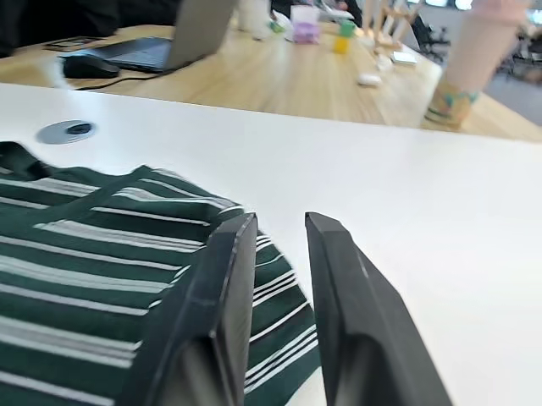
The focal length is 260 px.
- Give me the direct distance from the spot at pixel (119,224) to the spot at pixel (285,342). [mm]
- 143 mm or so.
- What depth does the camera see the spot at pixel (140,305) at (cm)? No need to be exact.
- That's 15 cm.
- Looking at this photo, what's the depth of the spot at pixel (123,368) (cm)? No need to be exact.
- It's 12 cm away.
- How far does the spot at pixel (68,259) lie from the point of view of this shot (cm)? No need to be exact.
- It's 17 cm away.
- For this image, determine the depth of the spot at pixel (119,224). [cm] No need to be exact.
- 19 cm, roughly.
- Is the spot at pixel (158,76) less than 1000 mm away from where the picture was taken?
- Yes
